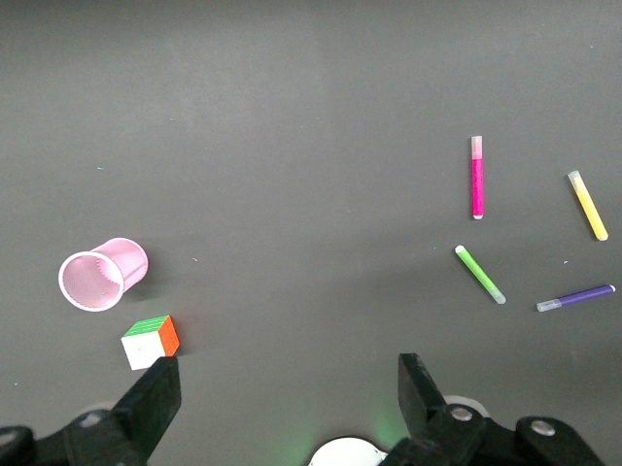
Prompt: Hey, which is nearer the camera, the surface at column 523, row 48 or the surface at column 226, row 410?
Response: surface at column 523, row 48

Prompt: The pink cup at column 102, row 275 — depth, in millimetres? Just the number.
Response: 599

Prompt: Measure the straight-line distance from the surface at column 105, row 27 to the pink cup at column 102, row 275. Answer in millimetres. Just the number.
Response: 371

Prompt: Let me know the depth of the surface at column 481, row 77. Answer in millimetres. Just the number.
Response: 565

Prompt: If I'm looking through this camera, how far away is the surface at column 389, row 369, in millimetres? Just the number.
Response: 683

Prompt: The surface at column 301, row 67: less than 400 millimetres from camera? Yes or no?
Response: no

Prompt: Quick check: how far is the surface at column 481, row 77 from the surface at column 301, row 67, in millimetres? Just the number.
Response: 272

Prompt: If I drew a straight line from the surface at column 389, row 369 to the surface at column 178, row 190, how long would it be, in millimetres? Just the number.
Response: 480

